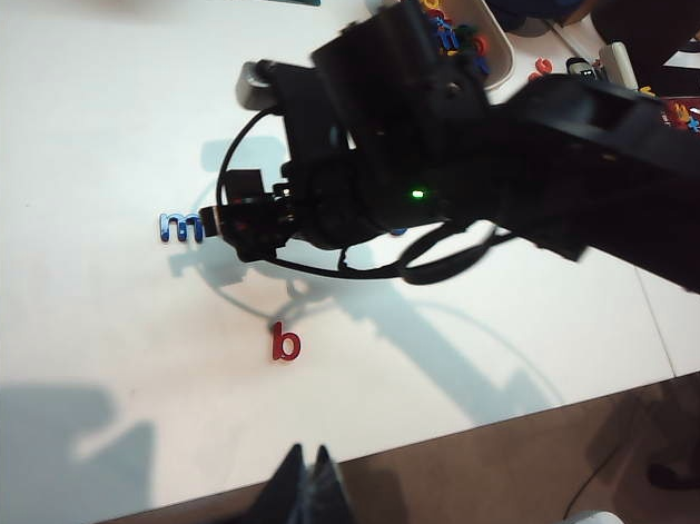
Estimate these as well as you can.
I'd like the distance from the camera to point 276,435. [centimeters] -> Roughly 40.7 cm.
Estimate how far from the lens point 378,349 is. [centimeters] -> It's roughly 46.4 cm from the lens.
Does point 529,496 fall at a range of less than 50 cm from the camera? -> no
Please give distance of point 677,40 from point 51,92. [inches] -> About 31.9 in.
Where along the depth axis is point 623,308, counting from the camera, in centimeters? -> Depth: 59.0 cm.
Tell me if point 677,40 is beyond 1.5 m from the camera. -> no
